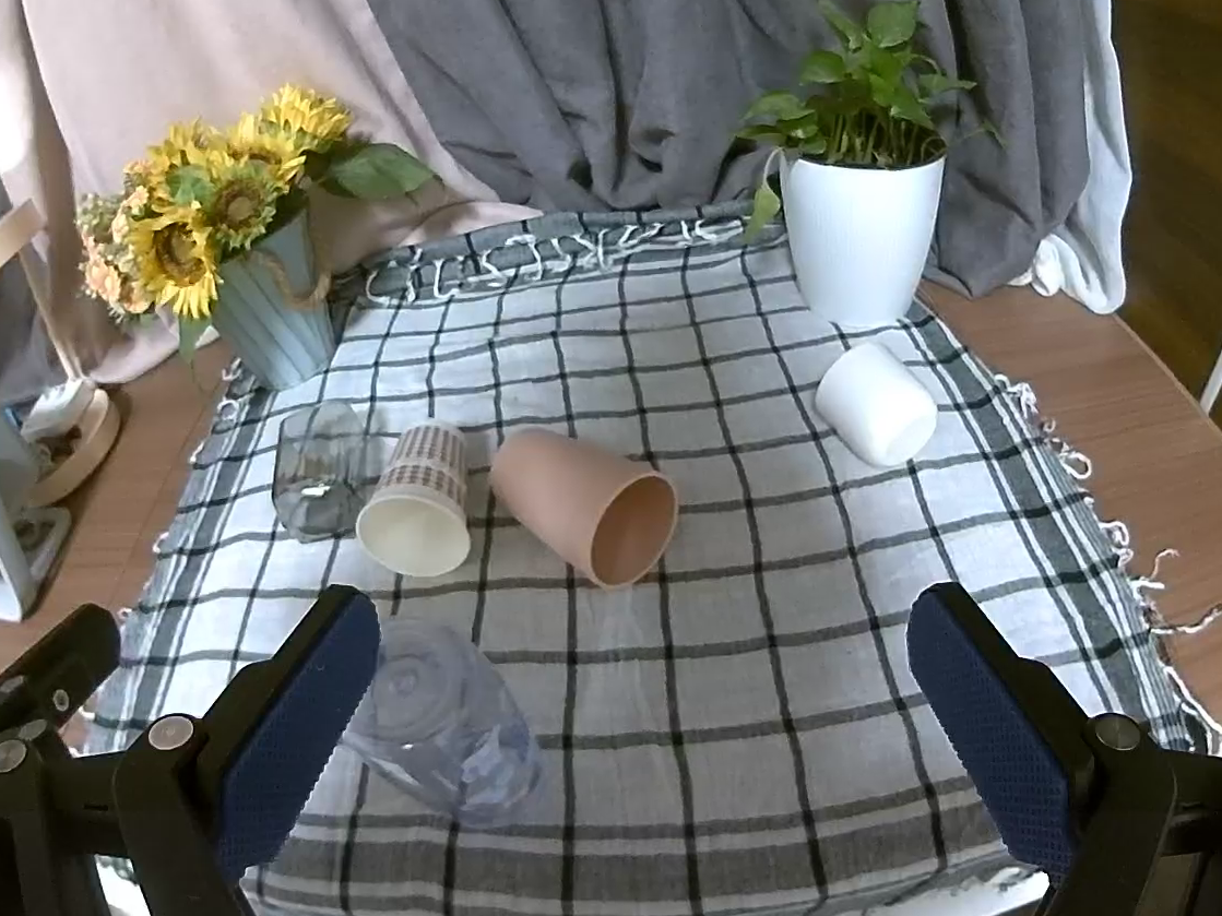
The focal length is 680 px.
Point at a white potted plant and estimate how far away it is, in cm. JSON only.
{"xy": [862, 218], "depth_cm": 49.2}
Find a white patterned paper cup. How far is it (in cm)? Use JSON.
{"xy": [419, 502], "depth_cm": 39.5}
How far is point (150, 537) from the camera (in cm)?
48.0
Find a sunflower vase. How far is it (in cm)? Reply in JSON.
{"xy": [250, 262], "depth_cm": 50.8}
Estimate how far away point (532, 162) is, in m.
0.647
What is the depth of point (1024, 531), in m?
0.382
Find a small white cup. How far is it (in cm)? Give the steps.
Pixel: (873, 404)
Endpoints: (841, 441), (909, 373)
Size in the image = sqrt((909 - 841)**2 + (441 - 373)**2) = 96 px
True size ~ 6.4 cm
Depth = focal length * true size / size in the image = 680 * 6.4 / 96 = 45.3 cm
